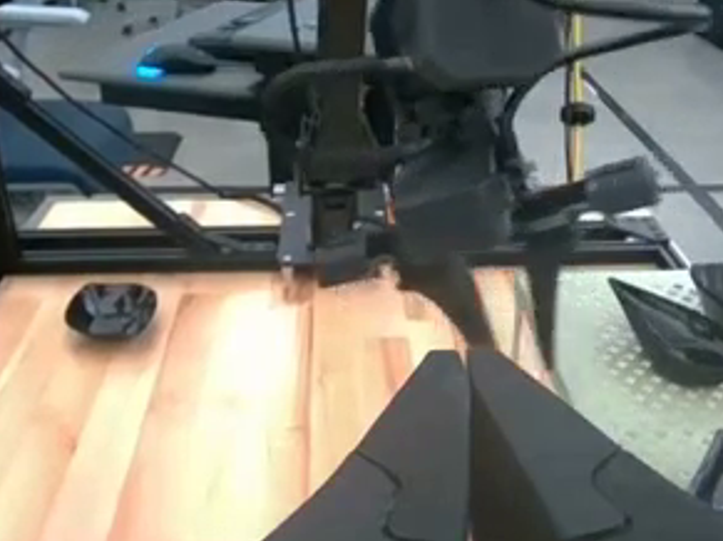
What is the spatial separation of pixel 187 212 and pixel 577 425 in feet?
2.941

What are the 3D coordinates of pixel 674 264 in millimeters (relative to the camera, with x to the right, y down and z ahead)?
(338, -7, 858)

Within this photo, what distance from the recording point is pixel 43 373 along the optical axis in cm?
70.5

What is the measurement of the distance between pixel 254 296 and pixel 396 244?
42.9 cm

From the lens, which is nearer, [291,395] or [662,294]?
[662,294]

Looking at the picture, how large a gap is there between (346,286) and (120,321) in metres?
0.227

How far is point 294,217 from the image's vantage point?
36.01 inches

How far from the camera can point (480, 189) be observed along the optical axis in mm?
364

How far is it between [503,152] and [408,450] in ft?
1.026

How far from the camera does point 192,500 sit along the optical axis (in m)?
0.583

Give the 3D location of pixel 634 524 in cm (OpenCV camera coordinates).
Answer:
(2.1, 1.9, 6.2)

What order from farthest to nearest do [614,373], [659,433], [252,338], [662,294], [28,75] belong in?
[28,75] → [252,338] → [662,294] → [614,373] → [659,433]

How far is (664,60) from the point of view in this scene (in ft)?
14.374

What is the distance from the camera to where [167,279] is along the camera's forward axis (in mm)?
842

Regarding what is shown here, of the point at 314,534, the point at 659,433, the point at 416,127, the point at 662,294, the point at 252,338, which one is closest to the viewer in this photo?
the point at 314,534

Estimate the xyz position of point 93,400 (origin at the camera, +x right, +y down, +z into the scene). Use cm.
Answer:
(-22.0, 10.7, 67.6)

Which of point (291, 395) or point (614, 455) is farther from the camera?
point (291, 395)

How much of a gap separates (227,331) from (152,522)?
0.231m

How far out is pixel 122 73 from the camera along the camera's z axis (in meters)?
1.241

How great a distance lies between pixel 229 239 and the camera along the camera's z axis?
880 millimetres

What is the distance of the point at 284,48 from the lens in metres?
1.224

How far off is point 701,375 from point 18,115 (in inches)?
25.29

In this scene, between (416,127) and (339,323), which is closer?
(416,127)
